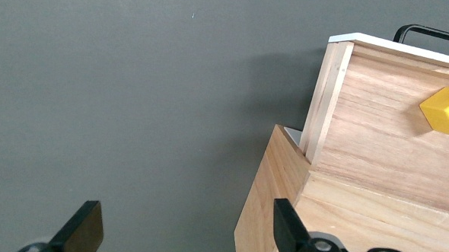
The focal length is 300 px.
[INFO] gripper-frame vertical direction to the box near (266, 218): down
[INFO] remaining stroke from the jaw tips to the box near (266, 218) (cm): 28.7
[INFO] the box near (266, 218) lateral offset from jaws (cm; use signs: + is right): 10.2
